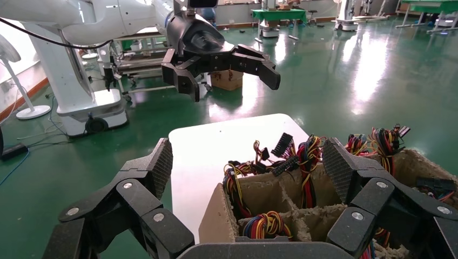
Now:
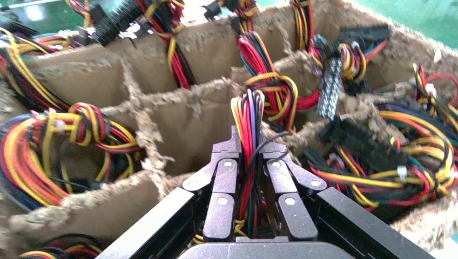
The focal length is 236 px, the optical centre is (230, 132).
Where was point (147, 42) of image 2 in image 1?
[294, 173]
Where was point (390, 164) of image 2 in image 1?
out of view
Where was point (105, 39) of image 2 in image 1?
[278, 173]
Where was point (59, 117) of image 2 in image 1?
[268, 219]
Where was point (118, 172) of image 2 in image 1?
hidden
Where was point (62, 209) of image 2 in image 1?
out of view
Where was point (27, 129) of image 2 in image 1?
[261, 225]
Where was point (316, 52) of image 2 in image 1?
hidden
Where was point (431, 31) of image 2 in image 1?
out of view
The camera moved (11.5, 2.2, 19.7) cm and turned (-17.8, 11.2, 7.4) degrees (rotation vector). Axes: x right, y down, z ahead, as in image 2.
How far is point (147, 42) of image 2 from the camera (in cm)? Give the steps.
In image 1: (294, 173)
Lens distortion: small
Corrected for the turn = (294, 173) rotated by (17.8, -11.2, -7.4) degrees = (246, 94)
Disparity in x = 246 − 147 = 99 px
Pixels from centre = 246 − 230 = 16 px
Depth = (focal length × move right − pixels from centre × move ahead) ÷ disparity = (236 × 11.5 − 16 × 19.7) ÷ 99 = (2714 − 315.2) ÷ 99 = 2398.8 ÷ 99 = 24.2 cm
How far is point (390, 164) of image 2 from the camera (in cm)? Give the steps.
In image 1: out of view, so can't triangulate
Estimated depth ≈ 15.9 cm
